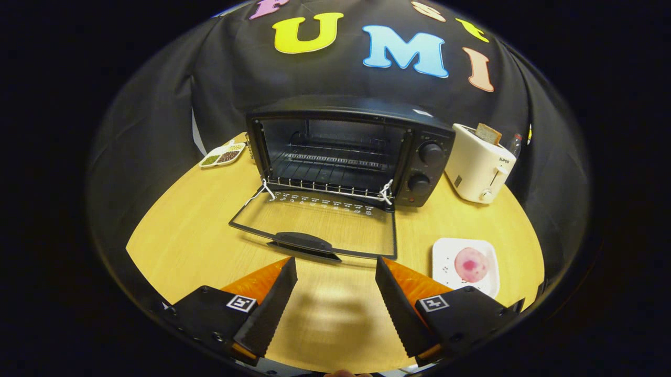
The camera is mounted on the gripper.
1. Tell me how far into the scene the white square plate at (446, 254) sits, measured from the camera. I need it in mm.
240 mm
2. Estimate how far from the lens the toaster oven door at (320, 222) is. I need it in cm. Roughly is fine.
30 cm
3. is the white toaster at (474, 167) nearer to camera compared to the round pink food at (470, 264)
no
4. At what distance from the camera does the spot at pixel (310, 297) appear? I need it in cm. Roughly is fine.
18 cm
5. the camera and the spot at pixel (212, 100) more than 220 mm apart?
yes
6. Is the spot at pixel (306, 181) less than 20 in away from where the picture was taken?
yes
